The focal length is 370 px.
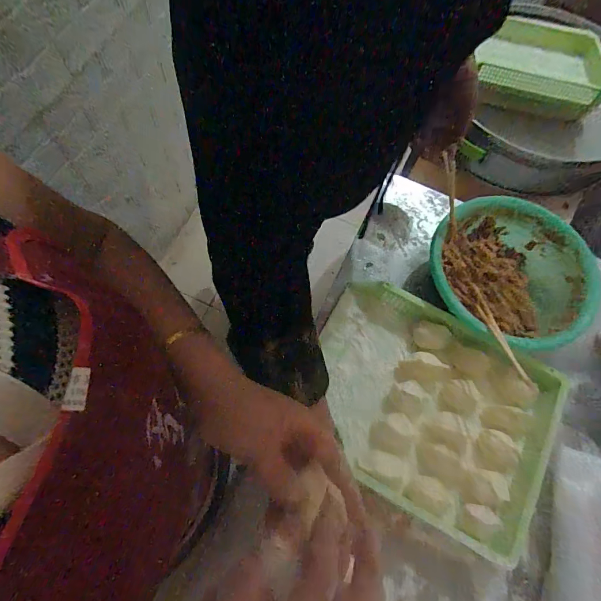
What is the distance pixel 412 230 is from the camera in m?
0.67

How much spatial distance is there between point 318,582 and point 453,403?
0.975 feet

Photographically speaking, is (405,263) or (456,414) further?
(405,263)

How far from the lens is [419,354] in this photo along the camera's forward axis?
0.55 metres

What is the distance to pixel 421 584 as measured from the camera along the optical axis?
0.48m

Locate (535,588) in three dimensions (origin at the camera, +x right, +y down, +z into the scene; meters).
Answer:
(0.308, 0.376, 0.483)

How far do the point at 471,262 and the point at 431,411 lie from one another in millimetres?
249

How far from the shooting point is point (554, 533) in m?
0.50

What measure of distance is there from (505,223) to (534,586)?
527 mm

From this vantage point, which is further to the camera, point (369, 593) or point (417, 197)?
point (417, 197)

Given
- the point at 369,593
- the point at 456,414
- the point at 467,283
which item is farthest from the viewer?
the point at 467,283

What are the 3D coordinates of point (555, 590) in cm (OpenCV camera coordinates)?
(33.0, 37.5, 47.8)

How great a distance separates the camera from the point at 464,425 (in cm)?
51.1

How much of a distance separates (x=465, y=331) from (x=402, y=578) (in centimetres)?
34.5

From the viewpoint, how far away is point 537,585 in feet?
1.59

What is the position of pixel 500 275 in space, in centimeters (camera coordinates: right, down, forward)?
(32.3, -4.0, 60.8)

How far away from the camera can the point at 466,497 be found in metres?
0.48

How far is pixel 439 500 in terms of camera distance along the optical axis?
0.47m

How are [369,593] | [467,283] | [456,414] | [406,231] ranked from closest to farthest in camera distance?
1. [369,593]
2. [456,414]
3. [467,283]
4. [406,231]

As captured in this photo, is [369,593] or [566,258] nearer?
[369,593]

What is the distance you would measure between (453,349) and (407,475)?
0.20 metres

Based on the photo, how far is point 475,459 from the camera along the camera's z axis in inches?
20.43

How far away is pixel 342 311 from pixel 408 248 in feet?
0.58
